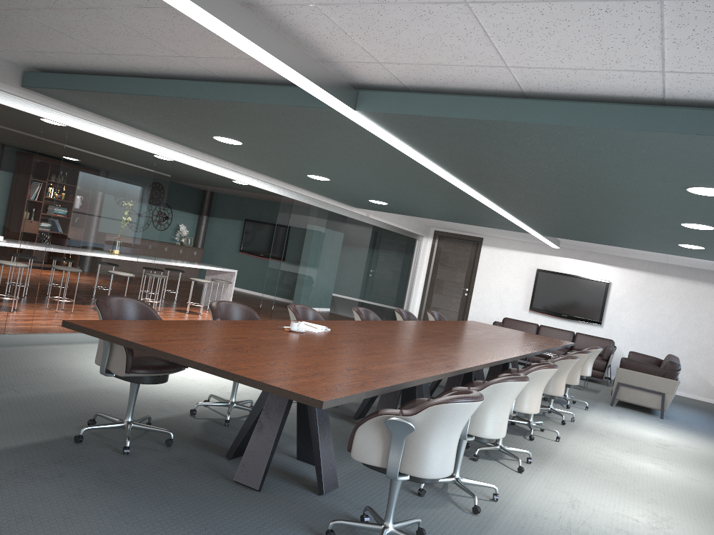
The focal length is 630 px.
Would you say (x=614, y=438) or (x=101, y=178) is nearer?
(x=101, y=178)

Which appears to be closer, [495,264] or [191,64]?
[191,64]

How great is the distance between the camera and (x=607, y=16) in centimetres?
216

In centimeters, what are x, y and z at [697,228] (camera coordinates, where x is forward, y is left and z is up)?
(529, -285, 32)

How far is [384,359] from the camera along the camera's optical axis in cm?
352

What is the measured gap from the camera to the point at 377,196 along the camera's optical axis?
7.69 meters

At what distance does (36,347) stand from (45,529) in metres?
3.31

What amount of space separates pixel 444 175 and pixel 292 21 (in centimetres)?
249

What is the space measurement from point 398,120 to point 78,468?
2421 millimetres

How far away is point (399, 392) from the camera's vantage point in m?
4.64

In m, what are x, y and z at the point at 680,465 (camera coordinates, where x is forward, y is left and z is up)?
(5.50, -2.81, -1.72)

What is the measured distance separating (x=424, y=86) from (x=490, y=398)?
171 cm

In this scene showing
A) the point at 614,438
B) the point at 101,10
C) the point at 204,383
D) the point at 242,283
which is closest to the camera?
the point at 101,10

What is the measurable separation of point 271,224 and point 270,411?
38.1 feet

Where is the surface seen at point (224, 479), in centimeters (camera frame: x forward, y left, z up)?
(321, 67, -108)

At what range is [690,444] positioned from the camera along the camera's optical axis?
6.54 meters

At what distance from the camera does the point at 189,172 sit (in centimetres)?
928

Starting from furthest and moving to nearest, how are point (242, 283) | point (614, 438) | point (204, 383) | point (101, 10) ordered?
point (242, 283)
point (614, 438)
point (204, 383)
point (101, 10)

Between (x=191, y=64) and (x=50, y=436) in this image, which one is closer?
(x=50, y=436)

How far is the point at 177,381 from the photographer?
200 inches

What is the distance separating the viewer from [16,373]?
14.5ft

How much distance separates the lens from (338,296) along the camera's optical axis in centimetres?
1017

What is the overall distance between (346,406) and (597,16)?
3.87 m
